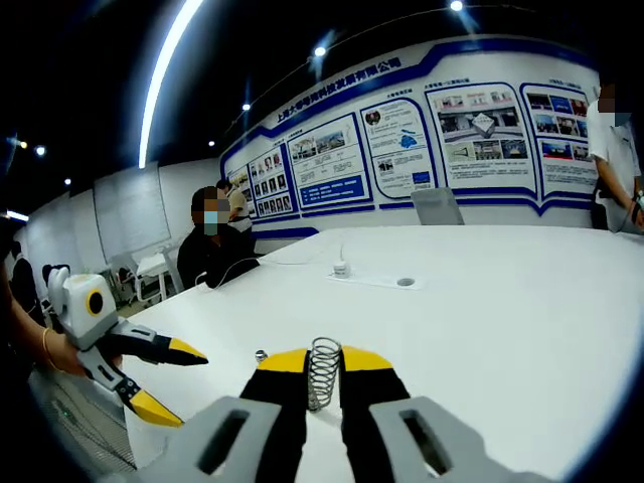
how far away is the spot at [309, 101] from the camera in this shot
A) 47 centimeters B) 80 centimeters C) 136 centimeters D) 234 centimeters
D)
how far away is the spot at [352, 100] from the camera in this shot
A) 131 centimeters B) 57 centimeters C) 86 centimeters D) 199 centimeters
D)
how far away is the spot at [165, 312] from the camera in this shot
A) 92 centimeters B) 50 centimeters
B)
how far away is the spot at [174, 202] from the camera in this shot
A) 76 centimeters B) 167 centimeters C) 367 centimeters D) 806 centimeters
C)
how far away is the spot at [239, 121] from the camera in this shot
A) 338 centimeters B) 610 centimeters
A)
how far away is the spot at [458, 174] from the camera in this shot
A) 758 centimeters B) 351 centimeters C) 163 centimeters D) 1633 centimeters
C)
